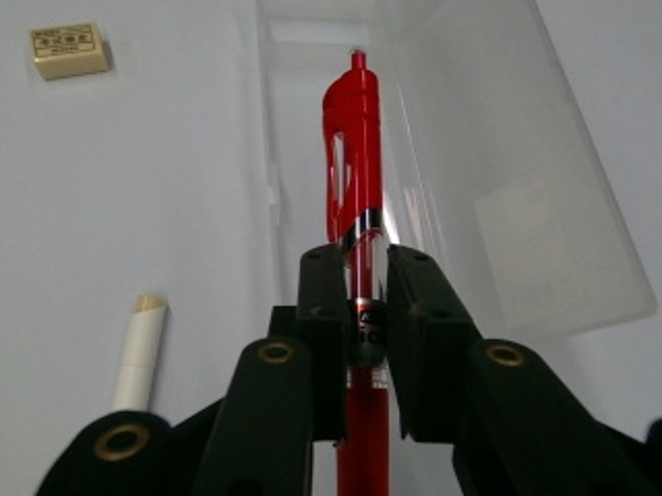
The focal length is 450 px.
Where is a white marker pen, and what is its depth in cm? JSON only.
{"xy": [145, 321], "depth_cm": 18.0}
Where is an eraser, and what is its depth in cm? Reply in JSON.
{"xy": [67, 46], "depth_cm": 22.2}
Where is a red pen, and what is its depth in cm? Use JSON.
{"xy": [350, 104], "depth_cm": 10.2}
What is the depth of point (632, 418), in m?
0.200
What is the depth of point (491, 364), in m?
0.065
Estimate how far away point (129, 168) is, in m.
0.215
